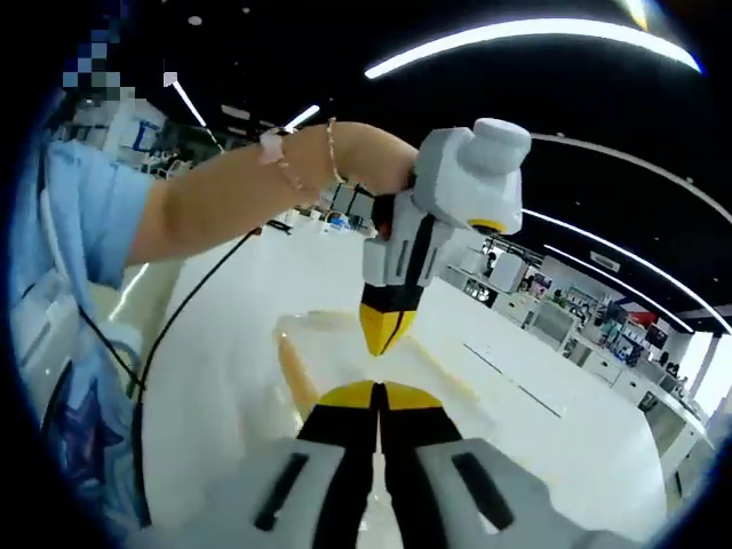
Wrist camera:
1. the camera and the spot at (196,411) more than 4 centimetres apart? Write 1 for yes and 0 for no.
1
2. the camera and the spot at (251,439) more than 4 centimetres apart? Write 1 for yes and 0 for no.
1
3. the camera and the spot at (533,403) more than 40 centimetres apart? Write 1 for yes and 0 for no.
0
